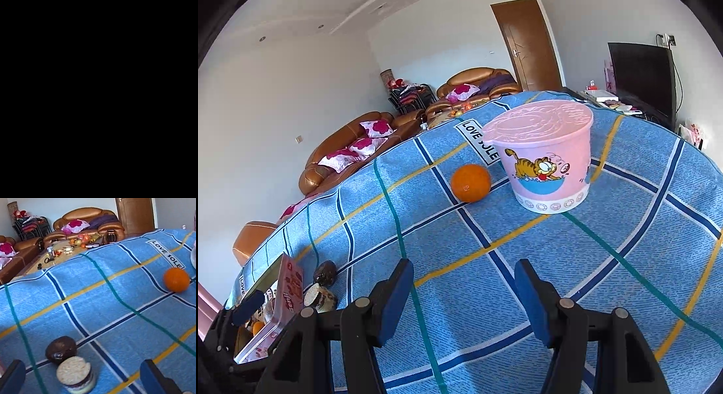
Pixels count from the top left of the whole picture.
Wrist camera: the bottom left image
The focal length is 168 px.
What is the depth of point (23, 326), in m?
0.238
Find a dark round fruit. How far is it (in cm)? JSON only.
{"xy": [61, 350], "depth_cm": 18.0}
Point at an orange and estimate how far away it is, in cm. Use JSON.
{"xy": [176, 279], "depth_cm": 23.7}
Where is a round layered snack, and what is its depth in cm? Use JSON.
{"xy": [77, 376], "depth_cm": 14.2}
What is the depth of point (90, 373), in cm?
14.4
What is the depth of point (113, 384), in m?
0.156
